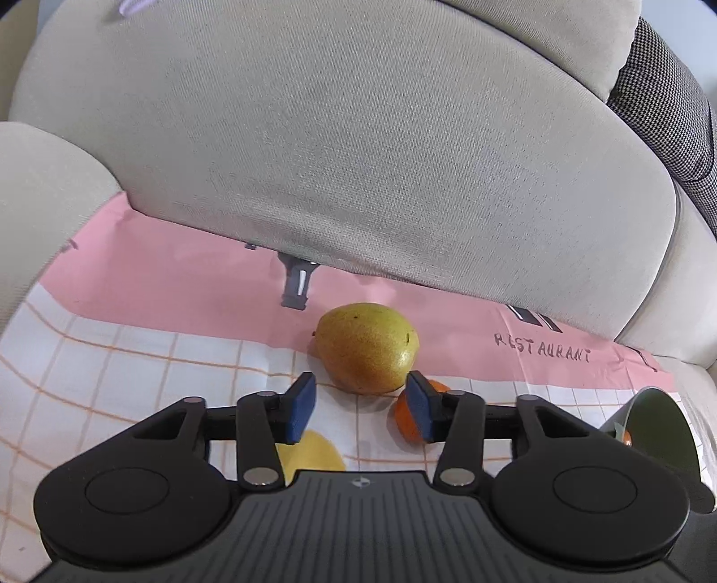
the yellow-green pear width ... 6.5cm
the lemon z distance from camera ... 18.1cm
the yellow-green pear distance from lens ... 19.7cm
